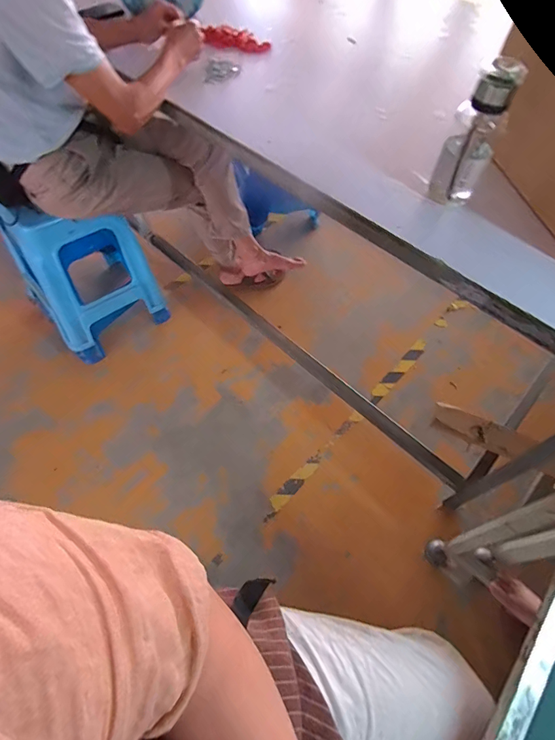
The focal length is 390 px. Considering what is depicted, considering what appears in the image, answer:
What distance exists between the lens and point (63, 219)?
3.423ft

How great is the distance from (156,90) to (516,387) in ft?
5.201

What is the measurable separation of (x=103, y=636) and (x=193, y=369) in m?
1.265

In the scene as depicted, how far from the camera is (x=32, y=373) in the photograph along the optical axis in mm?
1417

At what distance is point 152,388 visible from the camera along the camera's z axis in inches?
54.18

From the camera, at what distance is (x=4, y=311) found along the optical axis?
1515 millimetres

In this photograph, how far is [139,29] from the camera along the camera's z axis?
108.3 centimetres

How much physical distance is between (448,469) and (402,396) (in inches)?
12.51

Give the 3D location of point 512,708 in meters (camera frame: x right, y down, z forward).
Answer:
(0.234, 0.336, 0.389)

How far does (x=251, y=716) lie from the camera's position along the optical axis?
0.862ft

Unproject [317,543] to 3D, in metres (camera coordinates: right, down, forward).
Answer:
(0.118, 0.518, 1.165)

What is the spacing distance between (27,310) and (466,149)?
1.550 metres

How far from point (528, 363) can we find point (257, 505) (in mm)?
1188

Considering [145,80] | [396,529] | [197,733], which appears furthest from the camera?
[396,529]

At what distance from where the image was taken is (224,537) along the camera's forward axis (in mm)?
1151

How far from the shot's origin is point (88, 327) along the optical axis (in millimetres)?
1315

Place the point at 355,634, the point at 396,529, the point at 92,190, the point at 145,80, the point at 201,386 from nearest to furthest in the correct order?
the point at 355,634, the point at 145,80, the point at 92,190, the point at 396,529, the point at 201,386

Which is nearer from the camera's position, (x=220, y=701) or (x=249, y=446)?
(x=220, y=701)

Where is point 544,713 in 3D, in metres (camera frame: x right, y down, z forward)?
(0.260, 0.335, 0.382)

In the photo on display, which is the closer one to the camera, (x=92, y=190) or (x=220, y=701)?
(x=220, y=701)

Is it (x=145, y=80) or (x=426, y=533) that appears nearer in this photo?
(x=145, y=80)

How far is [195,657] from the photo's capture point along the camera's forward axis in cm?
24.3

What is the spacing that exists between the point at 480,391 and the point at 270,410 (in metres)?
0.913
